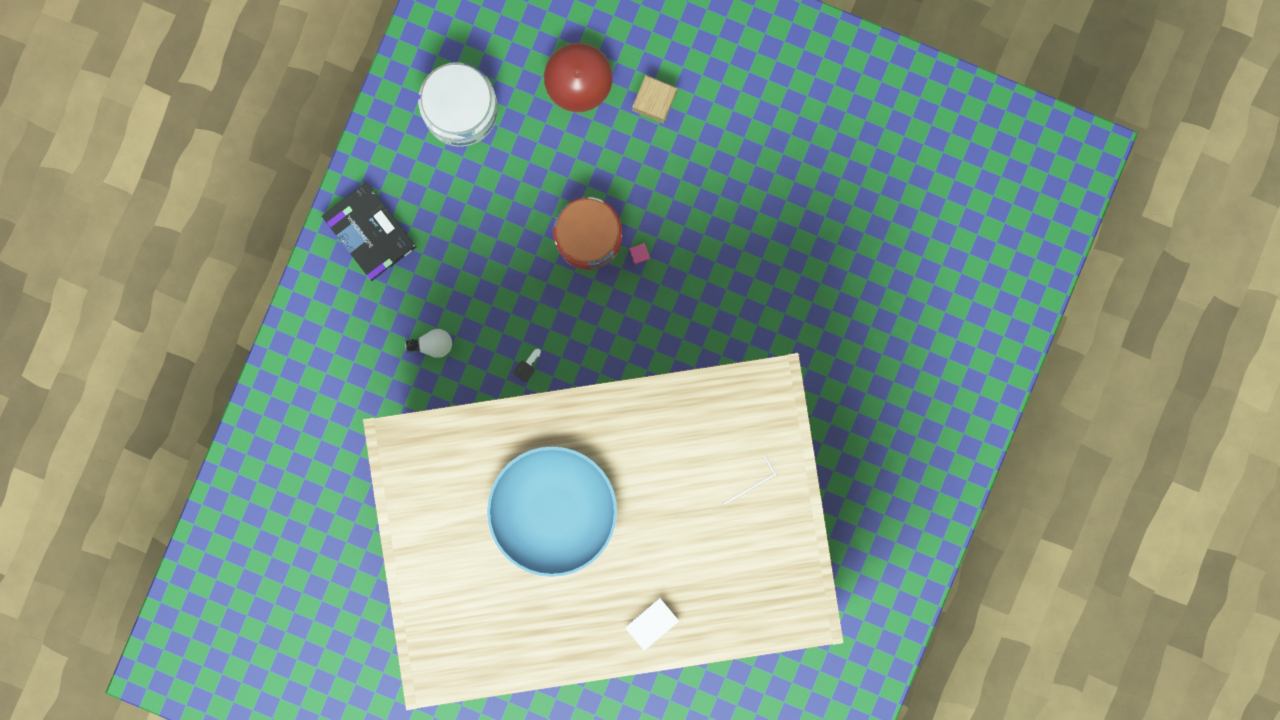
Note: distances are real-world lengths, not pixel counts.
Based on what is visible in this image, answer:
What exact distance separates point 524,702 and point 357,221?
1.921 feet

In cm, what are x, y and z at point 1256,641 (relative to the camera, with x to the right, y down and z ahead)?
(85.8, 39.2, 468.7)

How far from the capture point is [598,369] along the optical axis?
12.765 feet

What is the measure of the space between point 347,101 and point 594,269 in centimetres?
94.3

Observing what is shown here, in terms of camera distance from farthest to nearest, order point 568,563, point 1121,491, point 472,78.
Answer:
point 1121,491
point 472,78
point 568,563

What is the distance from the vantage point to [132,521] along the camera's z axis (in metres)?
4.694

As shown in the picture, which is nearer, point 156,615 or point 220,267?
point 156,615

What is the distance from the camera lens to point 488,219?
12.793 ft

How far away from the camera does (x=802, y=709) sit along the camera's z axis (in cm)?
387.1

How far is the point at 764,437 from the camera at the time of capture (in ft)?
10.896

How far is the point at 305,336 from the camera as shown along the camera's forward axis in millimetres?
3892

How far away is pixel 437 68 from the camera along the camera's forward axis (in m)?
3.821

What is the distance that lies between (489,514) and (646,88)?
0.767m

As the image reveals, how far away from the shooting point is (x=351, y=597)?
3877 mm

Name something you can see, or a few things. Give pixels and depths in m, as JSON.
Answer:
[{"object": "hex key", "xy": [755, 485], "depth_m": 3.316}, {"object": "block", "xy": [639, 254], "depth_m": 3.879}]

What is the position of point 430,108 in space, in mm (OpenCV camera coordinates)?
(-237, -284, 3800)

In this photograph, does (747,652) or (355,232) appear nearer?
(747,652)

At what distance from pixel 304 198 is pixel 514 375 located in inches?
36.24
